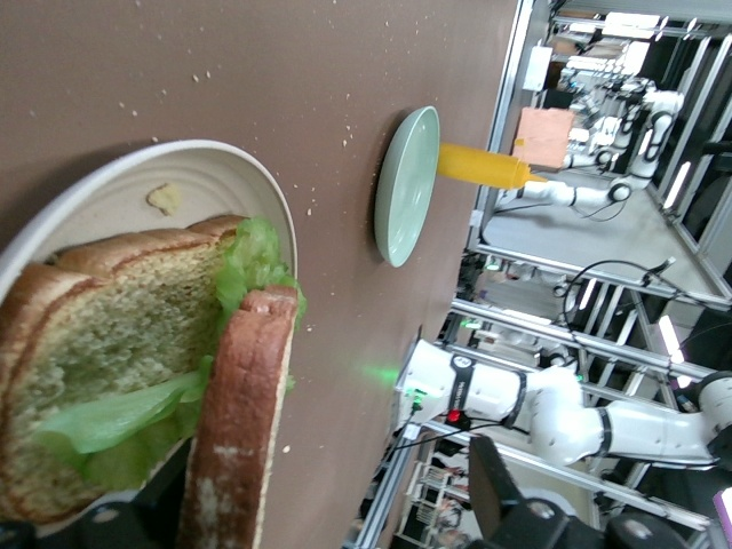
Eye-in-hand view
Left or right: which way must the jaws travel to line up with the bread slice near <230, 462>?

left

